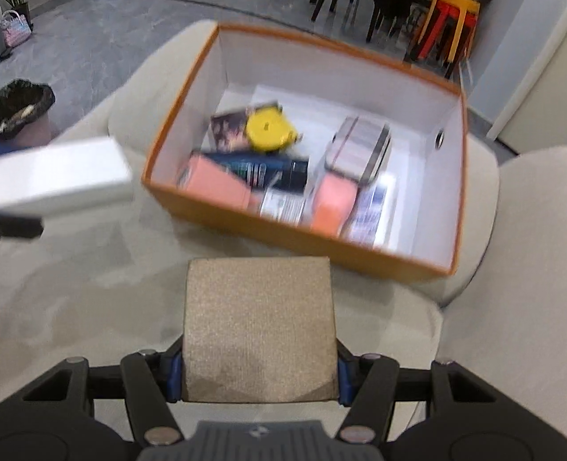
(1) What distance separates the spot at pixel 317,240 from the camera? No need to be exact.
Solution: Roughly 28 cm.
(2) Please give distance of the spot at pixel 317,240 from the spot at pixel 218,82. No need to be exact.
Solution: Roughly 26 cm.
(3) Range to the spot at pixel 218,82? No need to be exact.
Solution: Roughly 39 cm.
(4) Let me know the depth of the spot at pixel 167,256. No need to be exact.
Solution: Roughly 34 cm.
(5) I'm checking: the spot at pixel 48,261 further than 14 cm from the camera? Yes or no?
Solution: Yes.
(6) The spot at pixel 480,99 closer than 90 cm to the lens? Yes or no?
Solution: No.
